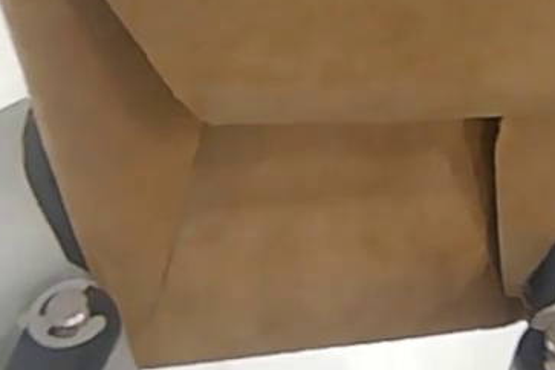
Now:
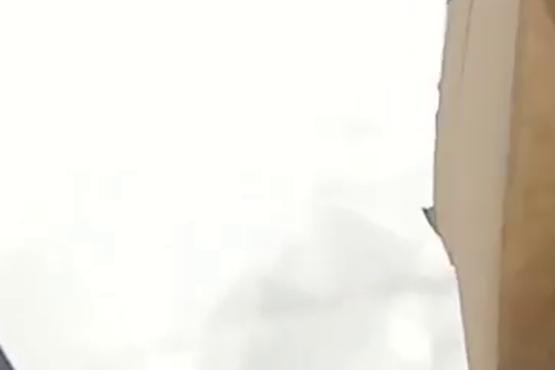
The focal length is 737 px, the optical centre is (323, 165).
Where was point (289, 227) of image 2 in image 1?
out of view
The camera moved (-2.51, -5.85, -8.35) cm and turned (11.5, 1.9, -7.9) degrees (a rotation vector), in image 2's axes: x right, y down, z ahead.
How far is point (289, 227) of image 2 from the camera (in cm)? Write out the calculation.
Same point in image 1: out of view, so can't triangulate
Estimated depth ~ 47.4 cm
